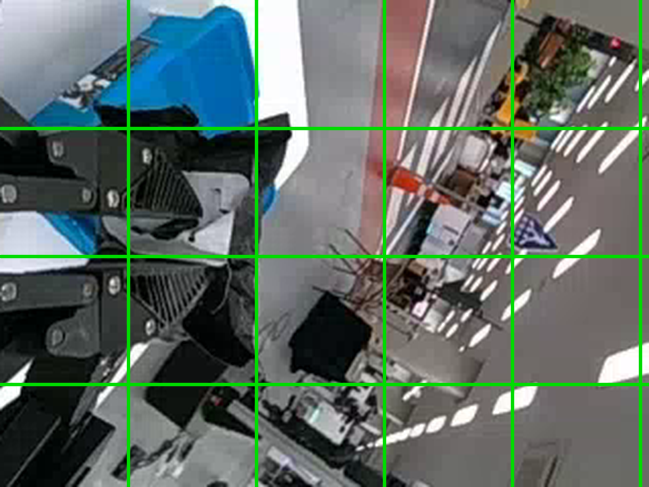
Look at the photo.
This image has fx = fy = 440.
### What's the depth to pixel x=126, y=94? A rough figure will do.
~0.34 m

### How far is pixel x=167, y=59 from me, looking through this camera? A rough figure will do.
~0.35 m

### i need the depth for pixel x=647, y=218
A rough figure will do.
~4.38 m

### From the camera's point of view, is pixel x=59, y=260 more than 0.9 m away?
Nope

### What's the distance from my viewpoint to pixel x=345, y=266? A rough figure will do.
~5.10 m

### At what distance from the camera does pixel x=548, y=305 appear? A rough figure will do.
~5.49 m

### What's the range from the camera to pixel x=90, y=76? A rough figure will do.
~0.36 m

